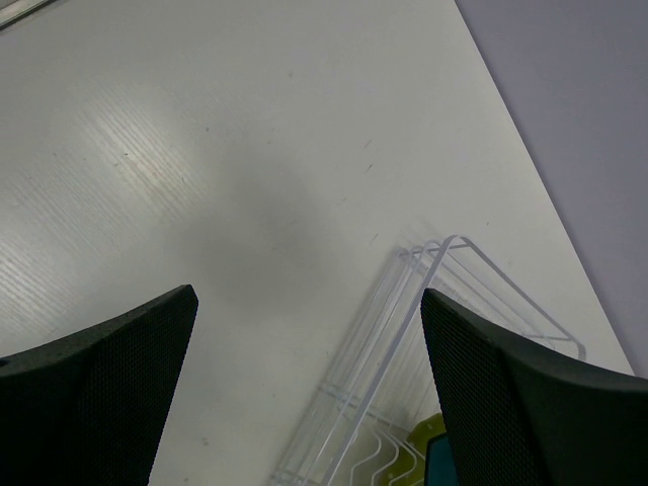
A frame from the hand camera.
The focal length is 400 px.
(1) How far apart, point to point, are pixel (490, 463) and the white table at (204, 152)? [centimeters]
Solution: Approximately 37.2cm.
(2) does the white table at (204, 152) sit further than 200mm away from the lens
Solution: Yes.
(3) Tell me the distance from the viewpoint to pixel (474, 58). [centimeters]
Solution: Approximately 56.7cm.
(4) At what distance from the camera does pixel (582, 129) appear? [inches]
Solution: Approximately 21.8in.
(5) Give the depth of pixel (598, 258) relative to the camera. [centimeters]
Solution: Approximately 69.8cm.
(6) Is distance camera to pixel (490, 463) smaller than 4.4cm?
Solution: No.
